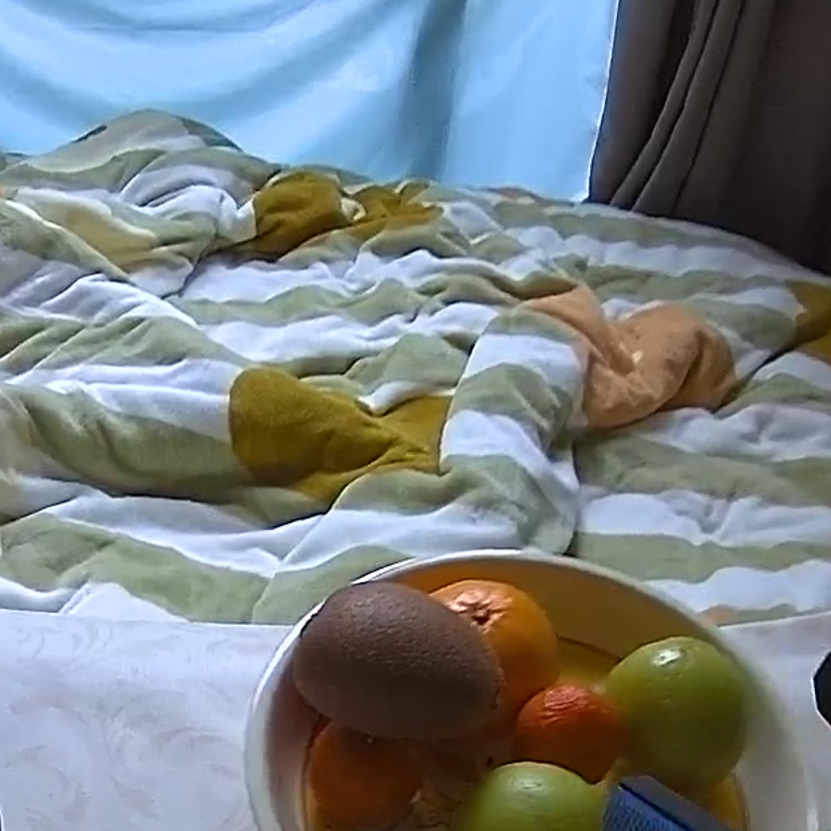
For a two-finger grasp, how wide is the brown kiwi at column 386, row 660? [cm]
6 cm
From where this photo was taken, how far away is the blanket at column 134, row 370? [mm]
775 mm
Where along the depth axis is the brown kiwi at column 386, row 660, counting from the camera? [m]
0.28 m
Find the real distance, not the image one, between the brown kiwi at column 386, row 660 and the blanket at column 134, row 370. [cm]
55 cm
